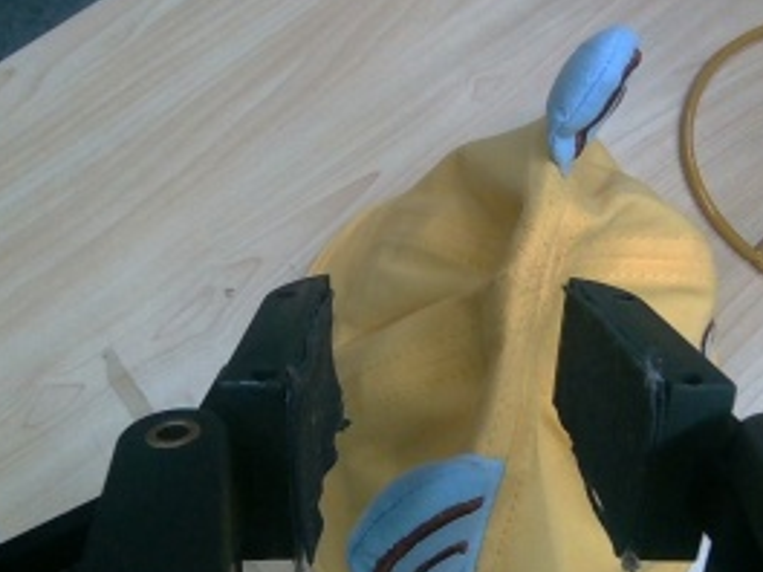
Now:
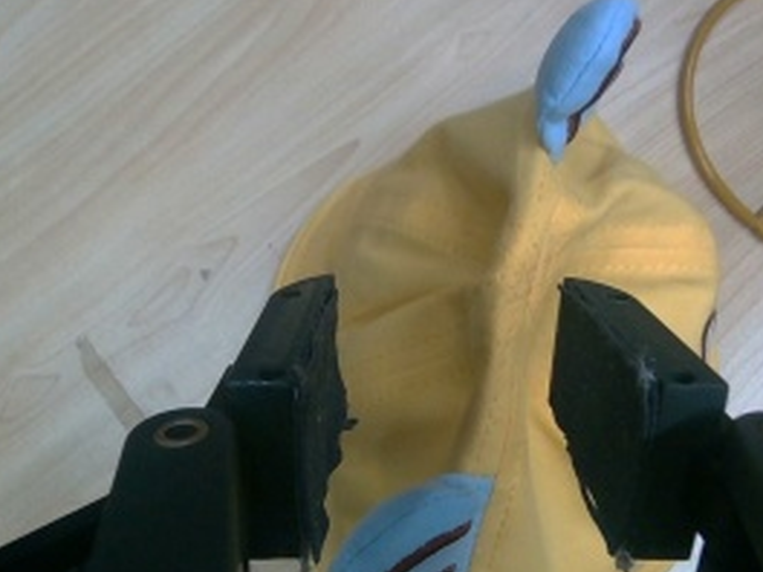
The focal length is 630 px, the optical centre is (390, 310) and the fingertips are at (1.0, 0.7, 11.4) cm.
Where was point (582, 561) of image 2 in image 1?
[589, 560]
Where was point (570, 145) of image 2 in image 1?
[577, 162]
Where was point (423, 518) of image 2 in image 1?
[439, 488]
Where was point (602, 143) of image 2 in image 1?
[607, 167]
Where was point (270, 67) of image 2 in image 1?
[297, 104]
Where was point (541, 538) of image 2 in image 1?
[549, 529]
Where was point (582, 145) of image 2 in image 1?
[588, 168]
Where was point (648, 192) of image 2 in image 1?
[650, 205]
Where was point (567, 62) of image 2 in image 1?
[575, 83]
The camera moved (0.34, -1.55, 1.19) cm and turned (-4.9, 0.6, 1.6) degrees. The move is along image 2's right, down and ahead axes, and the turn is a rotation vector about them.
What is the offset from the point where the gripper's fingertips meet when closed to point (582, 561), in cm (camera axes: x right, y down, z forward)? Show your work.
Match in image 1: (589, 560)
Lens distortion: small
Without the rotation = (589, 560) rotated by (4.9, -0.6, -1.6) degrees = (582, 494)
Disparity in y = 494 - 561 = -67 px
Pixels from centre = 494 - 310 = 184 px
Depth = (focal length · move down - pixels from centre · move ahead) / disparity = (630 · (-1.55) - 184 · 1.19) / (-67) = (-976.5 - 218.96) / (-67) = -1195.46 / (-67) = 17.8 cm
Right of the camera = (x - centre x) · depth / focal length = (582 - 390) · 17.8 / 630 = 5.4 cm
Down from the camera = (y - centre y) · depth / focal length = (561 - 310) · 17.8 / 630 = 7.1 cm
Offset = (right, down, depth) - fingertips = (5.4, 7.1, 17.8) - (1.0, 0.7, 11.4) = (4.4, 6.4, 6.4) cm
Between the fingers? no
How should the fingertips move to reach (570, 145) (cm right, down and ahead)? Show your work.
Match in image 1: (577, 162)
Lens distortion: small
Without the rotation = (577, 162) rotated by (4.9, -0.6, -1.6) degrees = (569, 99)
Disparity in y = 99 - 145 = -46 px
Pixels from centre = 99 - 310 = -211 px
Depth = (focal length · move down - pixels from centre · move ahead) / disparity = (630 · (-1.55) - (-211) · 1.19) / (-46) = (-976.5 - (-251.09)) / (-46) = -725.41 / (-46) = 15.8 cm
Right of the camera = (x - centre x) · depth / focal length = (570 - 390) · 15.8 / 630 = 4.5 cm
Down from the camera = (y - centre y) · depth / focal length = (145 - 310) · 15.8 / 630 = -4.1 cm
Offset = (right, down, depth) - fingertips = (4.5, -4.1, 15.8) - (1.0, 0.7, 11.4) = (3.5, -4.8, 4.4) cm
Between the fingers? no
